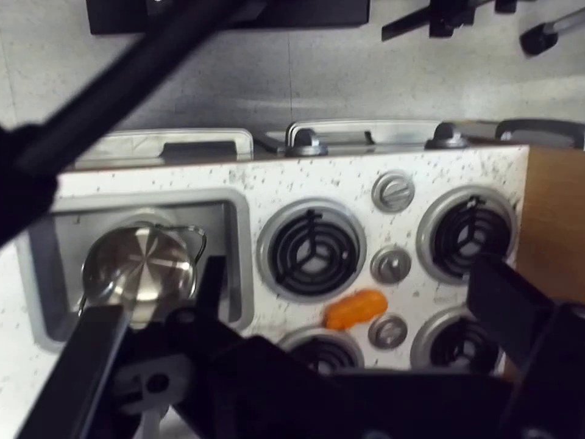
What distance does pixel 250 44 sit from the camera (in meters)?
0.983

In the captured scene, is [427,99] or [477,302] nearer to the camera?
[477,302]

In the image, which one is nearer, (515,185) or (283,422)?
(283,422)

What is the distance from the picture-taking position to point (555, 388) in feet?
0.272

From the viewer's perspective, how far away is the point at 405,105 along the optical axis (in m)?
1.092

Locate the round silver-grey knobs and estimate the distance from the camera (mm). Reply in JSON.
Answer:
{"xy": [388, 331], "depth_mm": 586}

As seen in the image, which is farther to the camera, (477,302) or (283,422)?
(477,302)

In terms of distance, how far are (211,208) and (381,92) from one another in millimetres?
667

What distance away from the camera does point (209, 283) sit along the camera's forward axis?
134 millimetres

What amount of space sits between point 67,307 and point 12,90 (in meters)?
0.616

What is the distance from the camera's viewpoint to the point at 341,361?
1.882 ft

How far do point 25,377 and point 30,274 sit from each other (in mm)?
133

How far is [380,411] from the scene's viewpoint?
7.7 centimetres

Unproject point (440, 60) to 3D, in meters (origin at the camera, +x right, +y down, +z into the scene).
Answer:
(0.354, -0.380, 1.084)

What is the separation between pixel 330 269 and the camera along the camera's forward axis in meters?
0.543

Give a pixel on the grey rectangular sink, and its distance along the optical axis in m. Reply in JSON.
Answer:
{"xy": [244, 255], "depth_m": 0.524}

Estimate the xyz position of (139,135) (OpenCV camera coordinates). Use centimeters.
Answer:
(-21.0, -11.6, 60.4)

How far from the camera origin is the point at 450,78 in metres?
1.102

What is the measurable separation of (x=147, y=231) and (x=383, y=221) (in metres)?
0.286
